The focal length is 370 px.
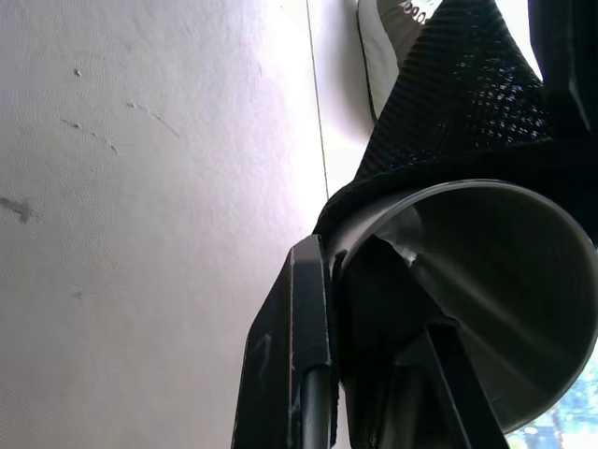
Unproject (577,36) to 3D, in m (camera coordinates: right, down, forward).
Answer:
(0.062, -0.042, 0.082)

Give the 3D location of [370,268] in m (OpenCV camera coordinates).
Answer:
(0.014, 0.008, 0.071)

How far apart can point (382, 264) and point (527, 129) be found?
0.172 ft

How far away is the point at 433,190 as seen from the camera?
0.080 meters

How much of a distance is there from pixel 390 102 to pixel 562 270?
69 millimetres

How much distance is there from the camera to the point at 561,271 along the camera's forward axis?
8.5cm

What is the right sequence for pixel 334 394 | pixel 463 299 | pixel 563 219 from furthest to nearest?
pixel 463 299, pixel 563 219, pixel 334 394

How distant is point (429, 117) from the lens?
104mm

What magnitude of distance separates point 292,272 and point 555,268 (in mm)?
62

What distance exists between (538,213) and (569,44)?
3.8 centimetres

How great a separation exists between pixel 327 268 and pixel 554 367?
0.202 ft

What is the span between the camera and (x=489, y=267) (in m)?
0.100

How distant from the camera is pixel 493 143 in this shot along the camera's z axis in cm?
8.9

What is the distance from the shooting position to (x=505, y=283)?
0.320 feet

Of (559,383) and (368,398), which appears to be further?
(559,383)

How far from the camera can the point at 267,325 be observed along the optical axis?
0.065 m

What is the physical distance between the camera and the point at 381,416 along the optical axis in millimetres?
62

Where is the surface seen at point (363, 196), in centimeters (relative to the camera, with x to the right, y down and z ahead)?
(1.7, -0.7, 9.5)

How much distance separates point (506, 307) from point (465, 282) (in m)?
0.014

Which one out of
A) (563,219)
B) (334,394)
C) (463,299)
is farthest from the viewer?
(463,299)

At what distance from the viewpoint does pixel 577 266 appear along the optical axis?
83 millimetres

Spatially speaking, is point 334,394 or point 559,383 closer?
point 334,394
